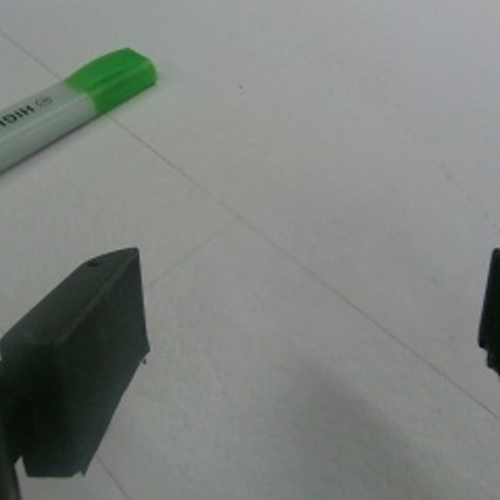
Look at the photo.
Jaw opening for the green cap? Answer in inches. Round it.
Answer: Around 1 inch.
